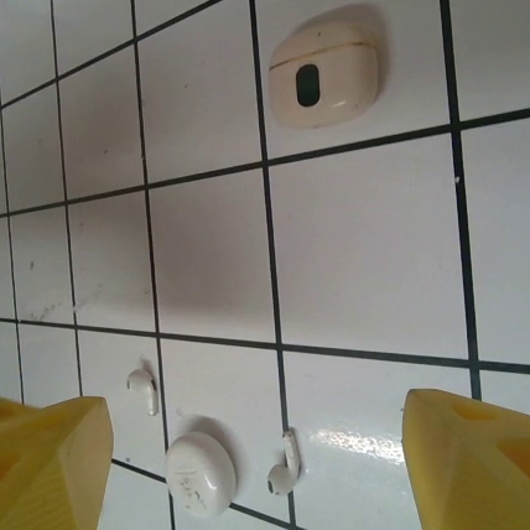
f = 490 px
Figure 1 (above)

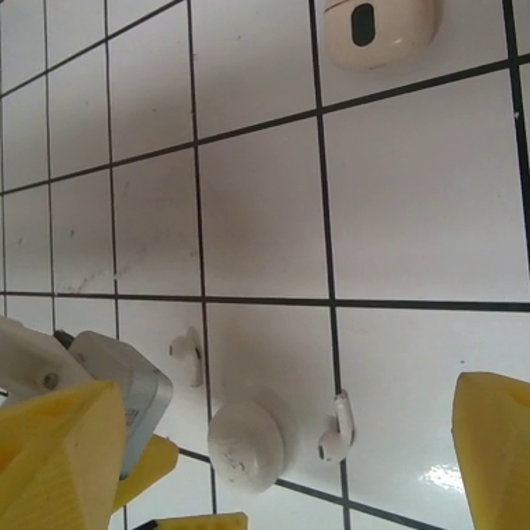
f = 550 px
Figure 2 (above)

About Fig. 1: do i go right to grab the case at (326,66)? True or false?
True

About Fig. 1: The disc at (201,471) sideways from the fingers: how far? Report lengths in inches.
Something like 1 inch to the left.

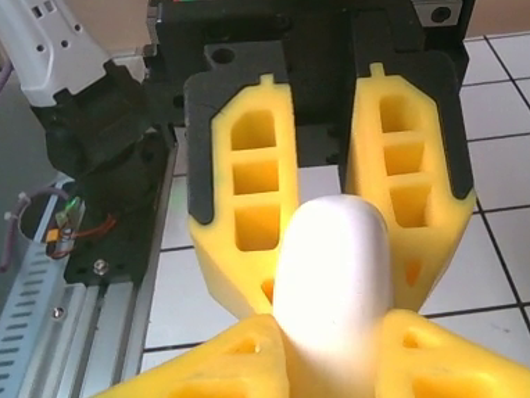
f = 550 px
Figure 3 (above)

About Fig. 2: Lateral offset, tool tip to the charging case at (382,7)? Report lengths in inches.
About 2 inches to the right.

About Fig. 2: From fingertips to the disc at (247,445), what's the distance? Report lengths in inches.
I'd put it at 9 inches.

